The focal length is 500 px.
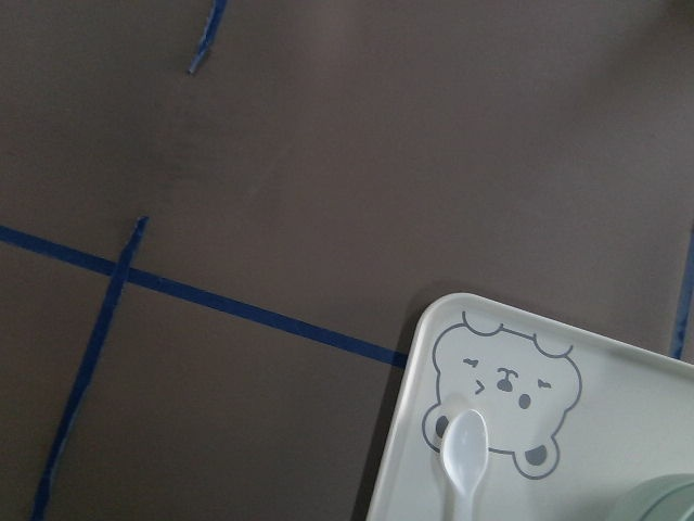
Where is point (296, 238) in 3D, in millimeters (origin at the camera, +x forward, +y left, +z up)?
(357, 36, 18)

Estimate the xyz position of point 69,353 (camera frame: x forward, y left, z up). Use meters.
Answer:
(0.332, 0.183, -0.059)

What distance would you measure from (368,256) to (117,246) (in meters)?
0.172

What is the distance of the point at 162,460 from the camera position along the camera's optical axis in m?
0.331

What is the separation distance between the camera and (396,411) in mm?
341

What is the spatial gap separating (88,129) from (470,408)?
1.079 ft

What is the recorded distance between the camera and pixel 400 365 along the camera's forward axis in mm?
354

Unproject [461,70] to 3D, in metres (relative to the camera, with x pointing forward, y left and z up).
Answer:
(0.384, -0.087, 0.147)

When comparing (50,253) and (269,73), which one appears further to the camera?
(269,73)

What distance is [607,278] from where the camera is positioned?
0.379 m

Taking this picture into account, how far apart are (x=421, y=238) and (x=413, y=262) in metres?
0.018

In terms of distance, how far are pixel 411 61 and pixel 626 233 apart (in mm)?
209

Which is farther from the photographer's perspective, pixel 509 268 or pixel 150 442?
pixel 509 268

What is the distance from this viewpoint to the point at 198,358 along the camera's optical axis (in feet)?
1.118

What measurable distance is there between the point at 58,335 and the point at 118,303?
44mm

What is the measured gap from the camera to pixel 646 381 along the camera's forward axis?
1.220ft

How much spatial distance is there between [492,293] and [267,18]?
0.854ft

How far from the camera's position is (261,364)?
13.58 inches

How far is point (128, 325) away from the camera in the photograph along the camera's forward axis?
33.8 centimetres

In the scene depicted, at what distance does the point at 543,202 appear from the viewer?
1.247 ft

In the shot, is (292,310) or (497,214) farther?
(497,214)
